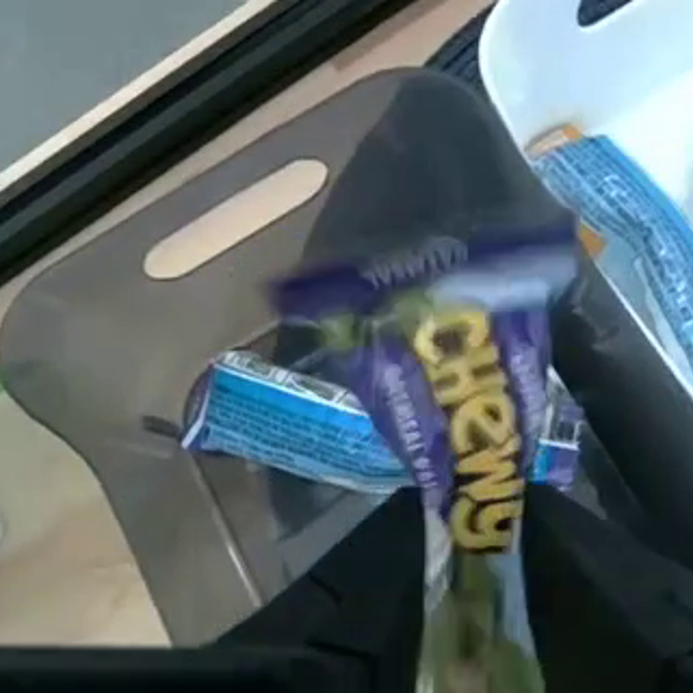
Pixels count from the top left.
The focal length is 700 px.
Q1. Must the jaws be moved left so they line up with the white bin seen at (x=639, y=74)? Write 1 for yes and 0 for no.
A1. 0

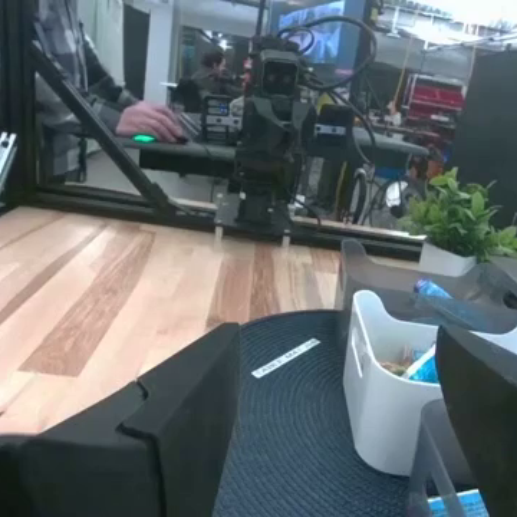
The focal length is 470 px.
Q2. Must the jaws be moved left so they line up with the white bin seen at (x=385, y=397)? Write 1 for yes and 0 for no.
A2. 0

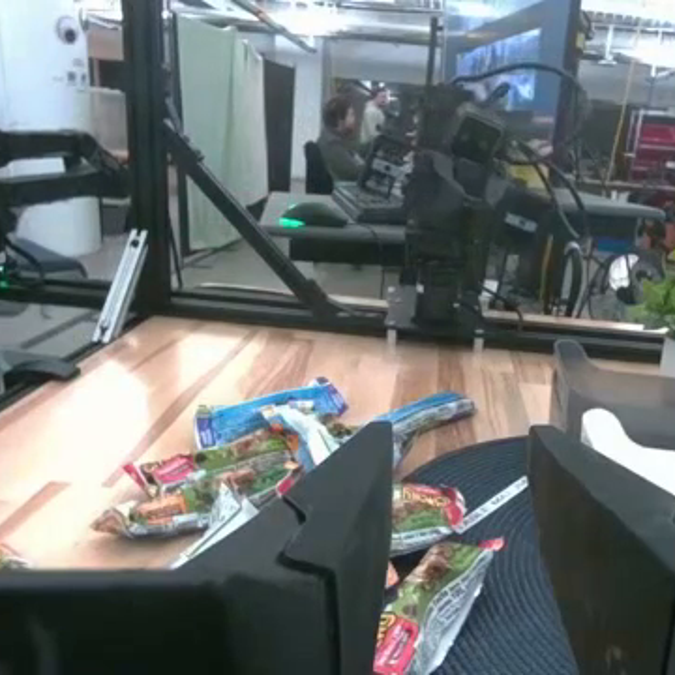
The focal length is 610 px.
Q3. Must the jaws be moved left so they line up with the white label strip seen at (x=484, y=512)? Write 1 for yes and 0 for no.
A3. 0

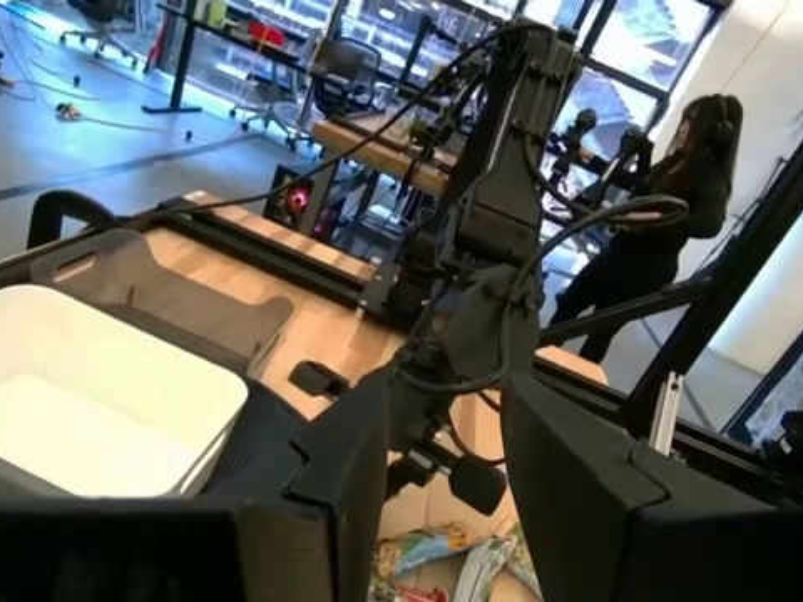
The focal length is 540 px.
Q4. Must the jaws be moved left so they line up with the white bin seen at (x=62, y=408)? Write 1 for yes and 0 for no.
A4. 1

